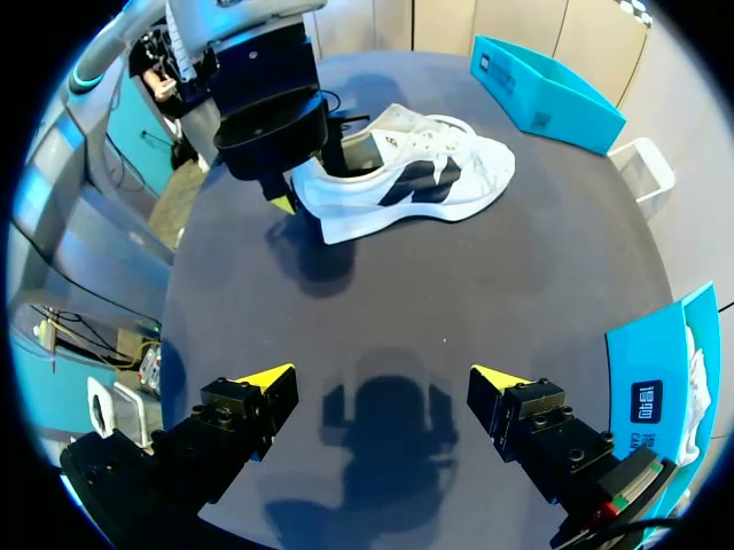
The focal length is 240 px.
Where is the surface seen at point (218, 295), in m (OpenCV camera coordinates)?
(-0.216, 0.017, 0.264)

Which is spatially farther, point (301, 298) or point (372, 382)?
point (301, 298)

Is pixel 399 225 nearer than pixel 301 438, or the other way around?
pixel 301 438

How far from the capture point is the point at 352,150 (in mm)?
238

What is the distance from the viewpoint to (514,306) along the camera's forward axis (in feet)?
0.810

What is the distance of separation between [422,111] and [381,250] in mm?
327

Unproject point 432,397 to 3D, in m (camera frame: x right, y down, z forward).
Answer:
(0.049, 0.115, 0.218)

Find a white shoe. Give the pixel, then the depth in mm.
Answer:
[400, 173], 213 mm

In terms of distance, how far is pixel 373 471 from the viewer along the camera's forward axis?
19.1 cm

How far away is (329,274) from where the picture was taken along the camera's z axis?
26.8 centimetres

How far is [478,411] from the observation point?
0.314ft

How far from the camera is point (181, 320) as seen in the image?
25.2 centimetres

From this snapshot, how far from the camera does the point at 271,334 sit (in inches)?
9.67

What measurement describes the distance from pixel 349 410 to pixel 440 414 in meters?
0.092

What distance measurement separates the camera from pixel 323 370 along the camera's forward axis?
0.758ft

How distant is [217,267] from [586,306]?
0.509 meters

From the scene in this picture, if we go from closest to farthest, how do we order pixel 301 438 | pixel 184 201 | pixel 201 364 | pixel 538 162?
pixel 301 438 → pixel 201 364 → pixel 538 162 → pixel 184 201

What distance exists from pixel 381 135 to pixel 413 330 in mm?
203
